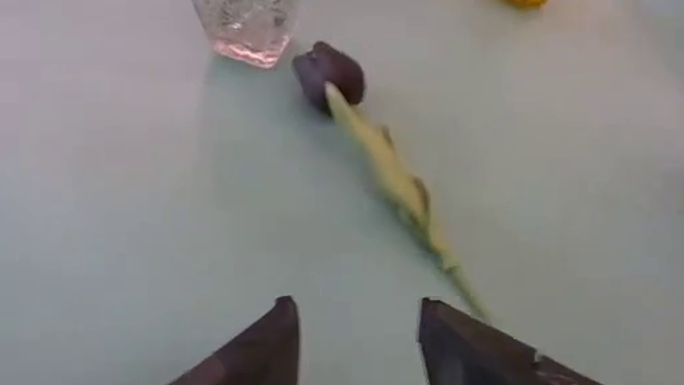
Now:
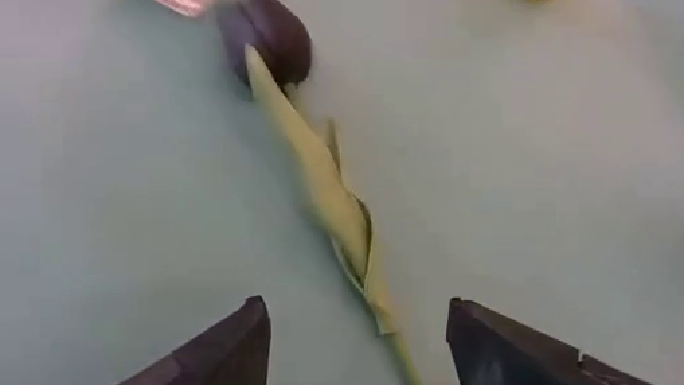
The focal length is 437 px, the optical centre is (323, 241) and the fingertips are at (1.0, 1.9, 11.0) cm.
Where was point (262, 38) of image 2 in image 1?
[331, 73]
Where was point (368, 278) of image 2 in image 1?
[430, 228]
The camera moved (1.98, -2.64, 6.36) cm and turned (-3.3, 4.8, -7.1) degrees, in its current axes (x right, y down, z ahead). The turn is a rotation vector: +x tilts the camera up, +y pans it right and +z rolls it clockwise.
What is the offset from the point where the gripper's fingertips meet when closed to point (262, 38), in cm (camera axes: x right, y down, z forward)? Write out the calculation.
Match in image 1: (331, 73)
Lens distortion: small
Corrected for the turn = (331, 73) rotated by (3.3, -4.8, 7.1) degrees = (317, 44)
Disparity in x = 317 − 262 = 55 px
Pixels from centre = 317 − 323 = -6 px
Depth = (focal length × move right − pixels from centre × move ahead) ÷ disparity = (437 × 1.98 − (-6) × 6.36) ÷ 55 = (865.26 − (-38.16)) ÷ 55 = 903.42 ÷ 55 = 16.4 cm
Right of the camera = (x − centre x) × depth ÷ focal length = (262 − 323) × 16.4 ÷ 437 = -2.3 cm
Down from the camera = (y − centre y) × depth ÷ focal length = (38 − 241) × 16.4 ÷ 437 = -7.6 cm
From the fingertips = (right, down, depth) − fingertips = (-2.3, -7.6, 16.4) − (1.0, 1.9, 11.0) = (-3.3, -9.5, 5.4) cm
Between the fingers? no
